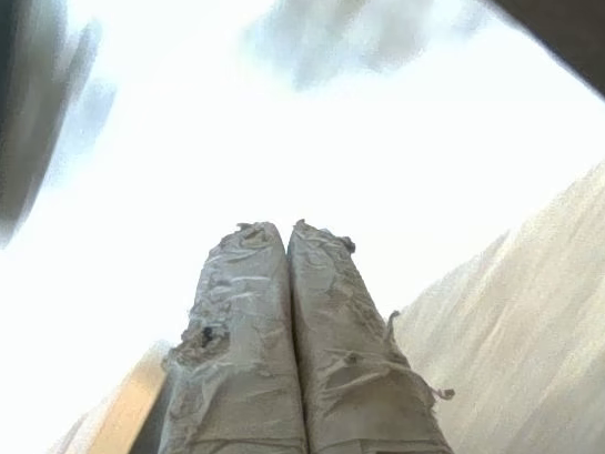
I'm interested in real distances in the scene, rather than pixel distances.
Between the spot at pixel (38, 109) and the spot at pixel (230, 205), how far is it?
about 7.4 in

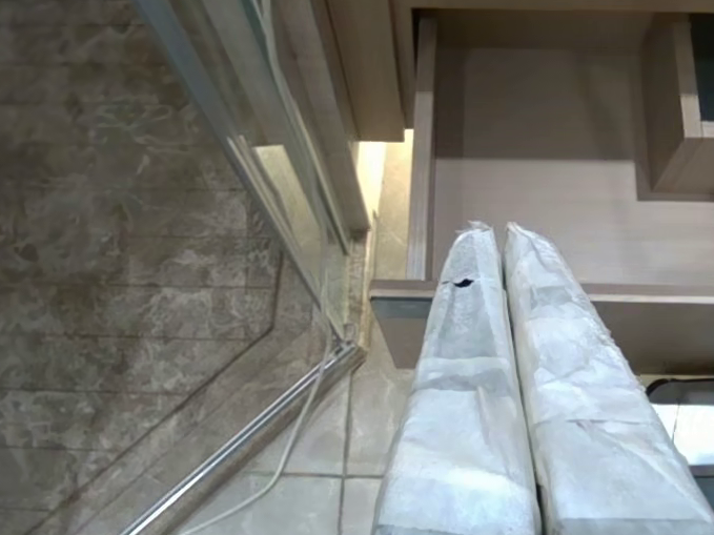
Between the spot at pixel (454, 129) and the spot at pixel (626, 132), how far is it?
about 6.9 in

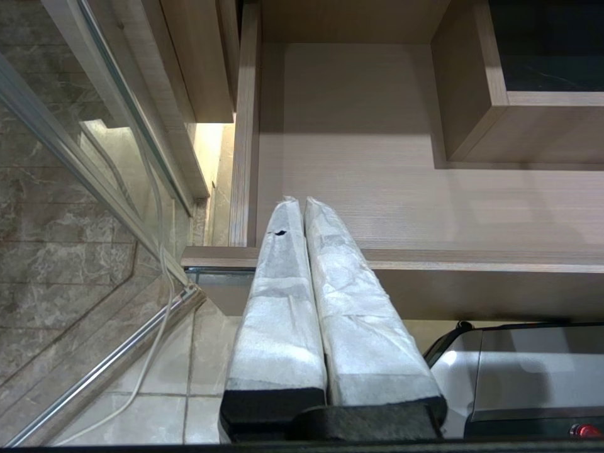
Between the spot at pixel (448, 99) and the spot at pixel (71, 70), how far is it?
about 15.5 in

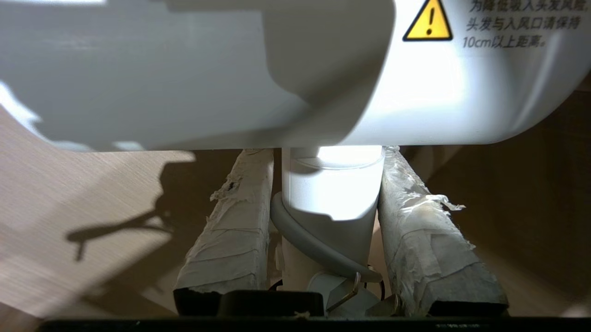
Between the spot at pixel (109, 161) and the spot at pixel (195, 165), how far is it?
about 1.9 in

